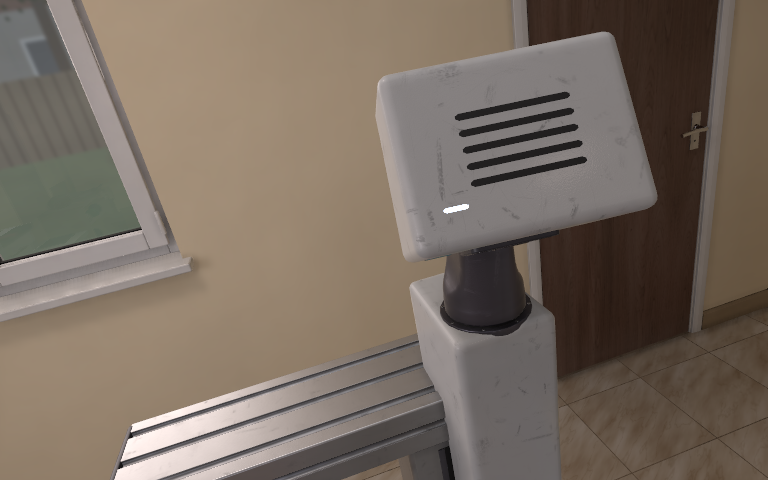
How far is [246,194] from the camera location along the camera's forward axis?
145.7cm

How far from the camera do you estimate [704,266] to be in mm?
2083

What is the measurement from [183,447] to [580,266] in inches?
71.45

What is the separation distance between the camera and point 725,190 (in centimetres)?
198.1

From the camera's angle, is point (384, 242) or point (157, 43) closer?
point (157, 43)

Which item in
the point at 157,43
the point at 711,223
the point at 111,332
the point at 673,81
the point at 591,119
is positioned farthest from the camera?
the point at 711,223

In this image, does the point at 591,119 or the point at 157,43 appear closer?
the point at 591,119

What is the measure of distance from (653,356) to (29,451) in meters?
2.55

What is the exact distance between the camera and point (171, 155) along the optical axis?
136.2 centimetres

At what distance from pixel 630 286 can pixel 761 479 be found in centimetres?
79.9

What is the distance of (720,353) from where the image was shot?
2.06m

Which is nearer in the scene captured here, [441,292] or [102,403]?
[441,292]

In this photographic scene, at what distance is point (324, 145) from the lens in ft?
4.82

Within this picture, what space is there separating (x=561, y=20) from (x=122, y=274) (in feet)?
5.48

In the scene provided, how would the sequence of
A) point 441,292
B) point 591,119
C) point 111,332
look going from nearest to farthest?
point 591,119 → point 441,292 → point 111,332

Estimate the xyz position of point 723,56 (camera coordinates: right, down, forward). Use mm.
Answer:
(1298, -702, 1734)

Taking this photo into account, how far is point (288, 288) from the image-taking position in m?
1.60

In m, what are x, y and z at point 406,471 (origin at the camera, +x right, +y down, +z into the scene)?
(0.024, 0.243, 0.476)

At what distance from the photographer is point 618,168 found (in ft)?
0.70

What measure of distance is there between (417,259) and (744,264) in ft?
8.47

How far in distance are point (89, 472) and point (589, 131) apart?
2044 mm

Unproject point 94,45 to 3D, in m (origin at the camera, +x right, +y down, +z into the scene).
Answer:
(-0.826, -0.555, 1.293)

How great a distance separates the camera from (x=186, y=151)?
1369mm
